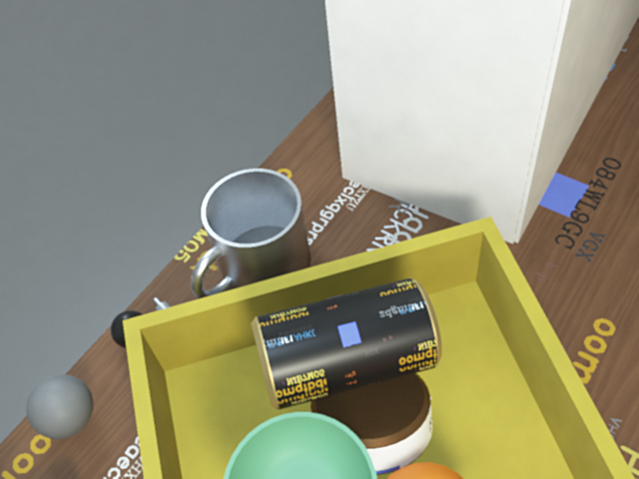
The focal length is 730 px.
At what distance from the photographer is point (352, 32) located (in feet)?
1.868

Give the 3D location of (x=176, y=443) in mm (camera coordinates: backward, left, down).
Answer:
(-572, 112, 159)

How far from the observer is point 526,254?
652 millimetres

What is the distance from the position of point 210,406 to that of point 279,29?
6.139 ft

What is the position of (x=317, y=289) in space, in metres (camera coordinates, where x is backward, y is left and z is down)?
(-0.579, 0.002, 0.040)

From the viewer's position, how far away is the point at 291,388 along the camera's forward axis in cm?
48.3

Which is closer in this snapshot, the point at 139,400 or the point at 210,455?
the point at 139,400

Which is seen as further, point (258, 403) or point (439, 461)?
point (258, 403)

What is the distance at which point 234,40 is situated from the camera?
2274 millimetres

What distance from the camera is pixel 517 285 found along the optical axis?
0.547 metres

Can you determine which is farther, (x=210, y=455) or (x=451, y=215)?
(x=451, y=215)

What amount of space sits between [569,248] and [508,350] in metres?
0.121

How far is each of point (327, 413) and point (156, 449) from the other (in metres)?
0.119

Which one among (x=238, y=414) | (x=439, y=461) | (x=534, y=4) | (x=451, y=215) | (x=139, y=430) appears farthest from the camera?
(x=451, y=215)

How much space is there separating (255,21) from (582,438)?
204.1 centimetres

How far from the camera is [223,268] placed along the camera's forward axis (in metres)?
0.633

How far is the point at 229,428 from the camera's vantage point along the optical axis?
0.577 meters

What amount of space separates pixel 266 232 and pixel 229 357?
0.433 ft

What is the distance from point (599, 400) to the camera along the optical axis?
0.567 meters

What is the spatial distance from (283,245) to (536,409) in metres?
0.236

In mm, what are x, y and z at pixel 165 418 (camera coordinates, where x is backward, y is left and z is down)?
(-555, 117, 136)

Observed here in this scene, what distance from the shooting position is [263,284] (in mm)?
568

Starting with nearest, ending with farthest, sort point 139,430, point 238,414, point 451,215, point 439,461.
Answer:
point 139,430 < point 439,461 < point 238,414 < point 451,215
